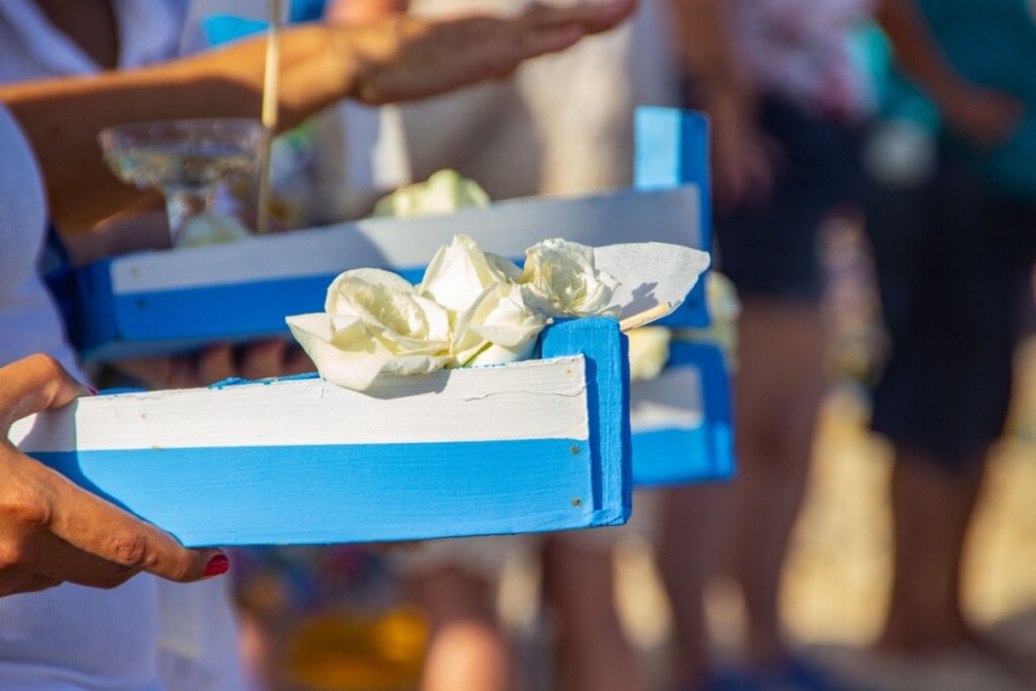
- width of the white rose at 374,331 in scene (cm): 6.3
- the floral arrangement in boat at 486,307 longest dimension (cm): 16.9
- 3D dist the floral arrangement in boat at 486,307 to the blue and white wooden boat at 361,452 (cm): 7.8
